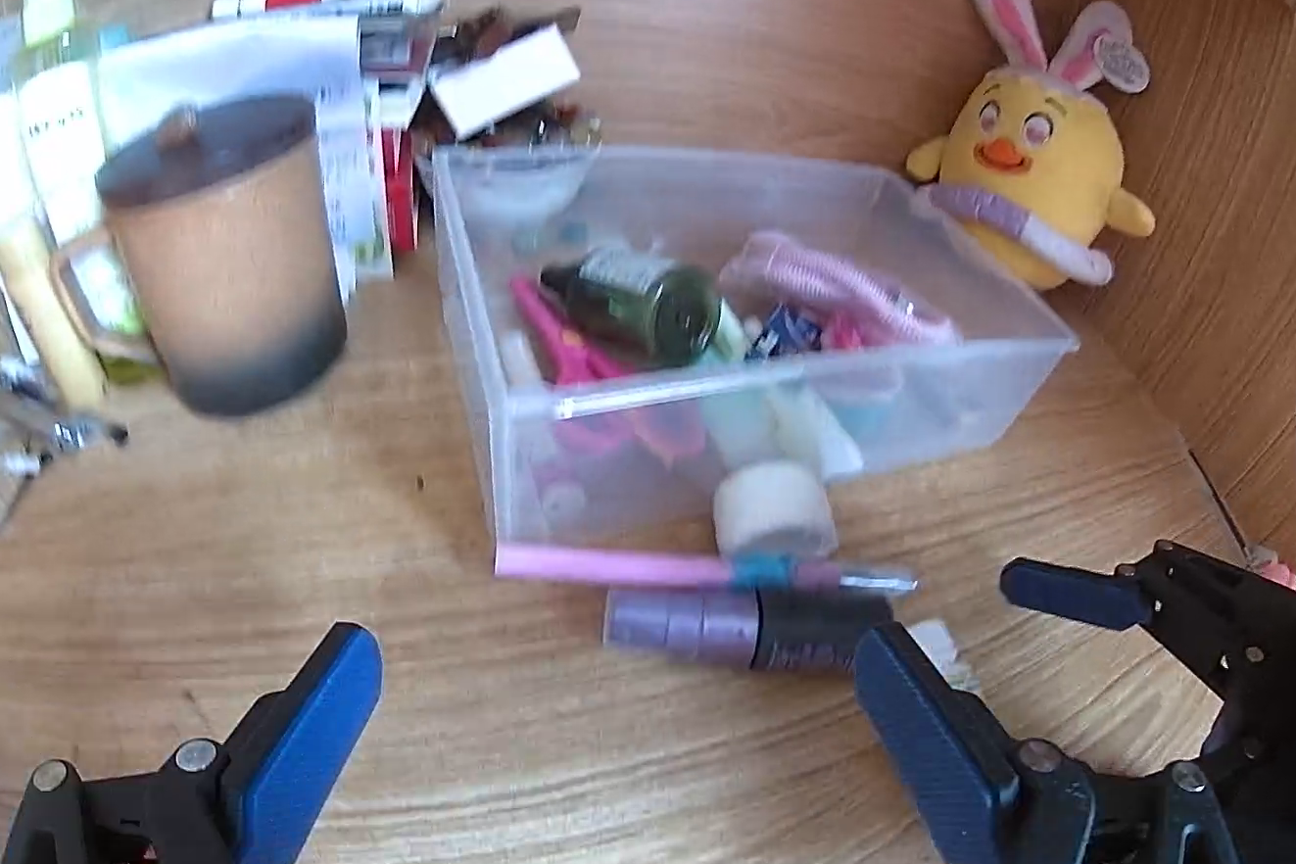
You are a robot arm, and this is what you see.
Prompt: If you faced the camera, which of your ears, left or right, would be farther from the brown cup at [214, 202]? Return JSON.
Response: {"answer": "left"}

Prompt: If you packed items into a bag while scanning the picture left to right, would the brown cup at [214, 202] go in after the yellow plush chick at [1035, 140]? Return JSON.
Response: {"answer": "no"}

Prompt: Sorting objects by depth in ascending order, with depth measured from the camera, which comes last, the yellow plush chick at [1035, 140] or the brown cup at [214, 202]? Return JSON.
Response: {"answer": "the yellow plush chick"}

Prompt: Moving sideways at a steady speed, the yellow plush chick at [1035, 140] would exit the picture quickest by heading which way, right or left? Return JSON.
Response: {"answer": "right"}

